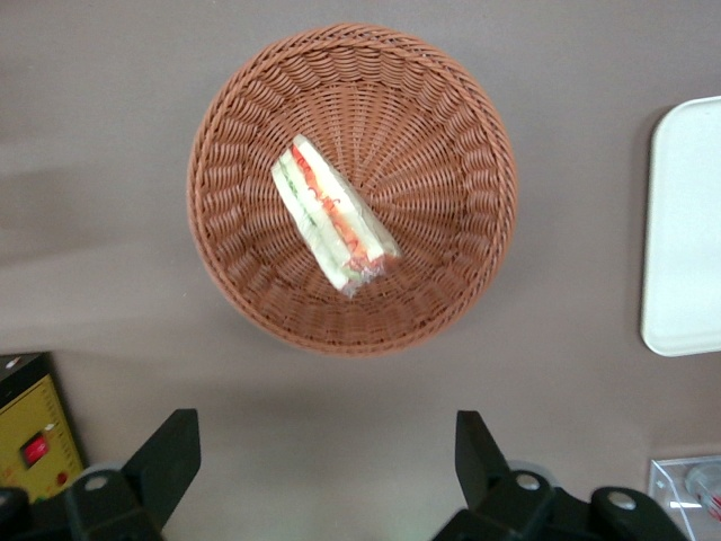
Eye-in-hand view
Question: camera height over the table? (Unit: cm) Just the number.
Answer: 44.3

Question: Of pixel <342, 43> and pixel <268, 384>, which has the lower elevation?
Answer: pixel <268, 384>

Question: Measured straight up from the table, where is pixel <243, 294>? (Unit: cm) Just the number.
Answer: 5.0

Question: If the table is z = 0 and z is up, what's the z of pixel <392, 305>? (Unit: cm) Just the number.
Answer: 2.2

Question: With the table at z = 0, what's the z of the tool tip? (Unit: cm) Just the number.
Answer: 30.4

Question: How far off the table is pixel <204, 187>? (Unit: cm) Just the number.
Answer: 5.2

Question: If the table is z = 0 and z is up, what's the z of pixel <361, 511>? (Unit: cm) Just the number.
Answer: 0.0

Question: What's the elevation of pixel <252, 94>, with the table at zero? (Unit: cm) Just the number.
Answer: 4.6

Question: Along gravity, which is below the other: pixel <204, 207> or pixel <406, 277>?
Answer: pixel <406, 277>

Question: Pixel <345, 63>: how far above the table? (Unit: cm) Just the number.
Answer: 3.4

